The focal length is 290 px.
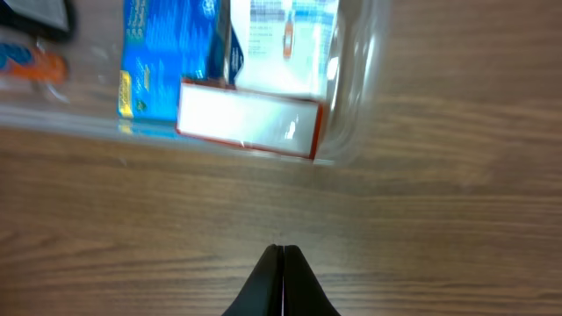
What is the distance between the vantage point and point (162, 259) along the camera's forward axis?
0.963 ft

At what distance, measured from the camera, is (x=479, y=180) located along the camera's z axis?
246 mm

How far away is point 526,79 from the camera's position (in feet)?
0.761

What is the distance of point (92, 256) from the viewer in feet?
0.994

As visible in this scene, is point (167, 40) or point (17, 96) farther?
point (17, 96)

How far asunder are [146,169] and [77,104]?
0.096 meters

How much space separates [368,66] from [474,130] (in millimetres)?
106

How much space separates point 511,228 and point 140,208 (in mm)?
348

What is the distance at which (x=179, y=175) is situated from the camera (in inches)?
11.01

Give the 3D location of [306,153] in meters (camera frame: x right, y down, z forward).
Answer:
(0.014, -0.002, 0.141)

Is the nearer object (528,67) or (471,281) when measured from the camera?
(528,67)

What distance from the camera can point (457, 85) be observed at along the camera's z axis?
239 mm

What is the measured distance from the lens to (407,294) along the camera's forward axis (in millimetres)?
266

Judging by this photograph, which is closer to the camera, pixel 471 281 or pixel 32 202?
pixel 471 281

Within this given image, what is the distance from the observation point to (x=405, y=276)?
26.4 cm

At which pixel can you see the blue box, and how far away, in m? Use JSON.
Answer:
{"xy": [158, 61], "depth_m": 0.230}

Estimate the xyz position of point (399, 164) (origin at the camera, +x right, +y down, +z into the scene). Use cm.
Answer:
(10.8, 0.7, 25.3)

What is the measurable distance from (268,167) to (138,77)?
0.441 feet
